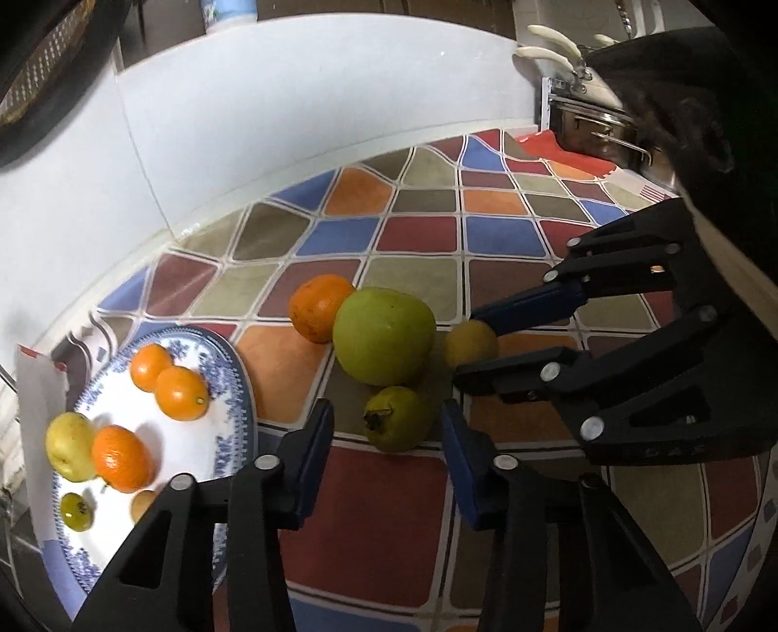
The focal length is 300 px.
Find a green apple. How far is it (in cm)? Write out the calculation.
Position in the image: (384, 330)
Edges: (333, 327), (432, 347)
Span in the image = sqrt((432 - 333)^2 + (347 - 327)^2) = 101 px
Real span: about 4.7 cm
Distance from the camera = focal length * real span / span in the image = 300 * 4.7 / 101 = 14.0 cm
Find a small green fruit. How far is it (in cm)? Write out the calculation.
Position in the image: (398, 417)
Edges: (376, 446), (416, 394)
Span in the image = sqrt((416 - 376)^2 + (446 - 394)^2) = 66 px
Real span: about 2.7 cm
Distance from the camera = focal length * real span / span in the image = 300 * 2.7 / 66 = 12.3 cm
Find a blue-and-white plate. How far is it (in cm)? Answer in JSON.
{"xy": [212, 446], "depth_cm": 13.0}
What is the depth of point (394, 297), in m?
0.135
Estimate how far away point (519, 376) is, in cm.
10.4
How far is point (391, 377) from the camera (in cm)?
13.4
